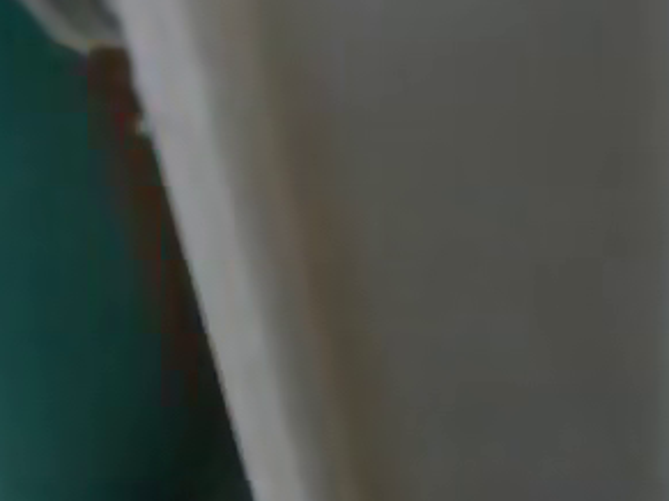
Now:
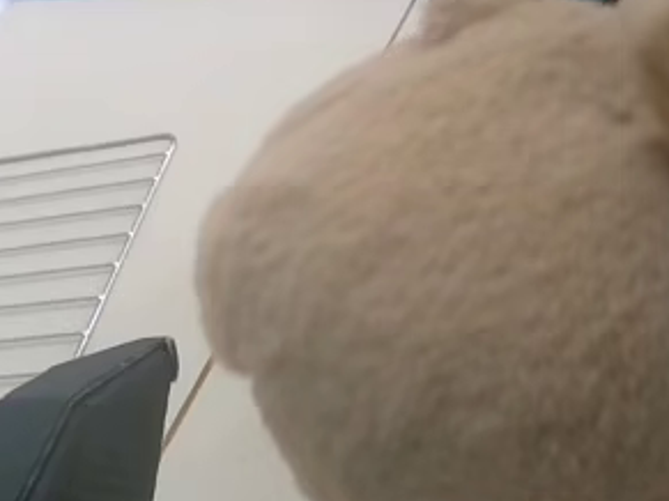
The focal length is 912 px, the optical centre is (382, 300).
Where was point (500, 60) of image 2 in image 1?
out of view
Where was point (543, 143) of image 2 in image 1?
out of view
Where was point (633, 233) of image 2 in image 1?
out of view
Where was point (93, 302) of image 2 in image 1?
out of view
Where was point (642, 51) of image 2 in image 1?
out of view
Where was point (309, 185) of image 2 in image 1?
out of view
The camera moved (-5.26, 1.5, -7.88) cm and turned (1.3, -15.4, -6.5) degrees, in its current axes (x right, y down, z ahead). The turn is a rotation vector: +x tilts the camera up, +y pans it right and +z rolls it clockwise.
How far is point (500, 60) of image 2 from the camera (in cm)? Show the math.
Match in image 1: out of view, so can't triangulate
Depth ~ 9.4 cm
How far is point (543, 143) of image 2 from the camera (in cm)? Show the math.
Match in image 1: out of view, so can't triangulate
Depth ~ 8.9 cm
